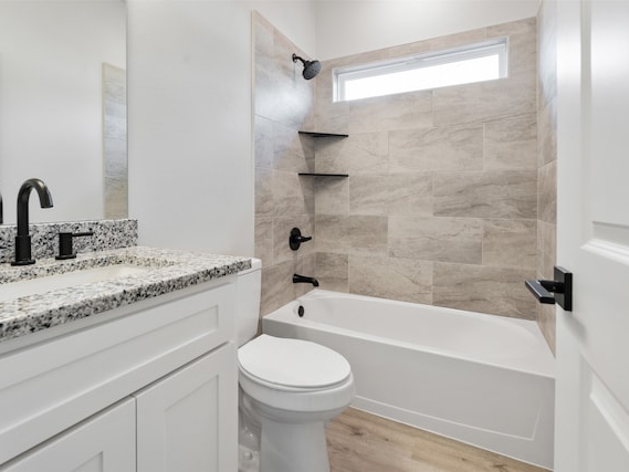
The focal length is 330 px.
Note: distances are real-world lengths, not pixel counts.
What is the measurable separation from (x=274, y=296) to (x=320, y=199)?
3.02ft

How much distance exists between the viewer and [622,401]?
401 mm

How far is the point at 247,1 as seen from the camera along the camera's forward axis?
192 cm

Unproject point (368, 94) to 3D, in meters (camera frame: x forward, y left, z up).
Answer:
(2.62, -0.43, 1.13)

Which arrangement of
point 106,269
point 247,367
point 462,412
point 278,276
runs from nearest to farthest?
1. point 106,269
2. point 247,367
3. point 462,412
4. point 278,276

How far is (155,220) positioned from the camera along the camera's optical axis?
141cm

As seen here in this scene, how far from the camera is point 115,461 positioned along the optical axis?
652mm

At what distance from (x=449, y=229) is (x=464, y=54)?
1.22m

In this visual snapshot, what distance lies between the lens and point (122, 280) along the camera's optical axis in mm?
741

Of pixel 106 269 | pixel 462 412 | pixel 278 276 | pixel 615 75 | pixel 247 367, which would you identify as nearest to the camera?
pixel 615 75

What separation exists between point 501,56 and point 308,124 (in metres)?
1.39

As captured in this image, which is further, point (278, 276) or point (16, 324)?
point (278, 276)

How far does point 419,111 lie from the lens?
7.62ft

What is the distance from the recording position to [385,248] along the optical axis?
2.48 metres

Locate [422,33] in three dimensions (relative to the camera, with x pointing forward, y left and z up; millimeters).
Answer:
(2323, -768, 1433)

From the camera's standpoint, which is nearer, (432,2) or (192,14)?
(192,14)

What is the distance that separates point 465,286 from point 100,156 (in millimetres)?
2192

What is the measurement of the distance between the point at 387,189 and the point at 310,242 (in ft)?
2.41

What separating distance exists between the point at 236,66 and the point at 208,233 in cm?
96

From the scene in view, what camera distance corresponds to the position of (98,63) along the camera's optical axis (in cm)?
120

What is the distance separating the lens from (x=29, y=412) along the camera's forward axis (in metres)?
0.53

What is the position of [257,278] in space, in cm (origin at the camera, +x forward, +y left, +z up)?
(167, 29, -21)

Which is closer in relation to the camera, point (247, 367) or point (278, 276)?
point (247, 367)
